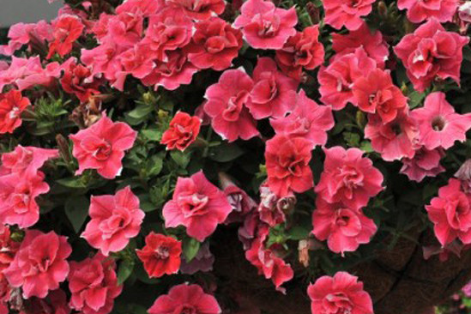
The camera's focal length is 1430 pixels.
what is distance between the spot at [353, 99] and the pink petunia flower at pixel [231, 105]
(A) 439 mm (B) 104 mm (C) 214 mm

B

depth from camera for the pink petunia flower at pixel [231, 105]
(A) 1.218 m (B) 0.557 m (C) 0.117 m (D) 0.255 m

A

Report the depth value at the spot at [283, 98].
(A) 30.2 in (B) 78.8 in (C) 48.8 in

C

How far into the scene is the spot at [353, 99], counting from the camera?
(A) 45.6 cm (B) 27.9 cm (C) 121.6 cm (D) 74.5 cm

C

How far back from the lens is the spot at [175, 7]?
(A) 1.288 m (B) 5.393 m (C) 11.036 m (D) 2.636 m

A

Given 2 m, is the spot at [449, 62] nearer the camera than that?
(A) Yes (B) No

A

